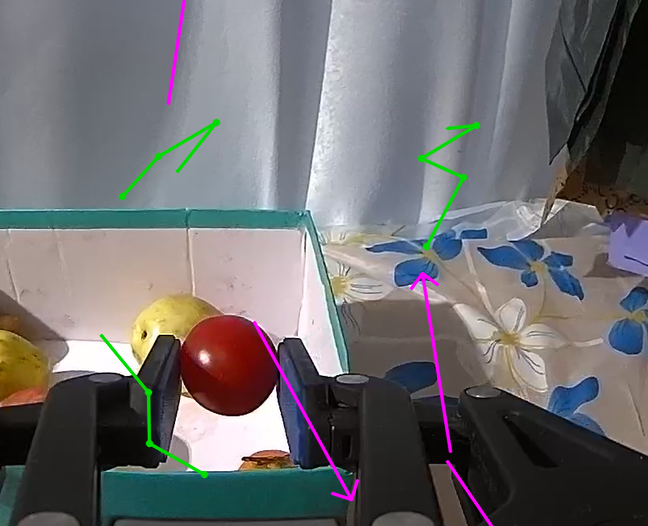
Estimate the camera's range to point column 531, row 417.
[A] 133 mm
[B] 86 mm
B
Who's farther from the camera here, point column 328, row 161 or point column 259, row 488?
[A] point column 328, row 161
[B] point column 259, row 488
A
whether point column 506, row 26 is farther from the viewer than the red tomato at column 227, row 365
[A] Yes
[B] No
A
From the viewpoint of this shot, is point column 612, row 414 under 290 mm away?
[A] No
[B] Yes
A
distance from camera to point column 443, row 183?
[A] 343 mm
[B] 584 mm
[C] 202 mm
B
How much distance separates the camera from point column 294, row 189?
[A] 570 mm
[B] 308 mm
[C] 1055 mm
A
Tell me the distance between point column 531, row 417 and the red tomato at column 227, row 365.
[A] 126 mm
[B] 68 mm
B
